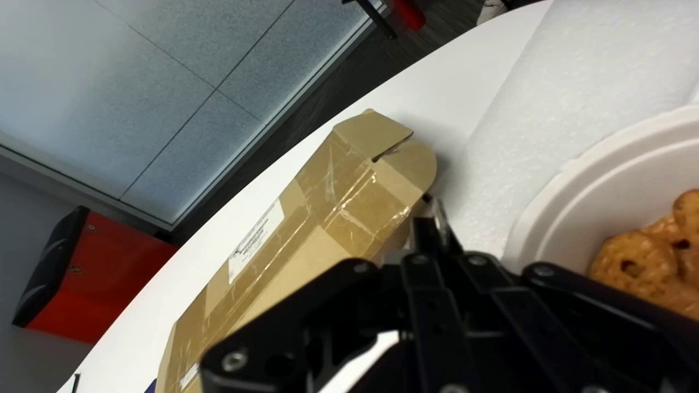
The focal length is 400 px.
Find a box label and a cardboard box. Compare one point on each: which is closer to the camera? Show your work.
Box label: at (258, 235), depth ≈ 35.6 cm
Cardboard box: at (336, 219), depth ≈ 26.8 cm
Depths: 26.8 < 35.6
Closer to the camera: cardboard box
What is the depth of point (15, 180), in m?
2.405
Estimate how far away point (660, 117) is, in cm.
16.7
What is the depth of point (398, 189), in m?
0.255
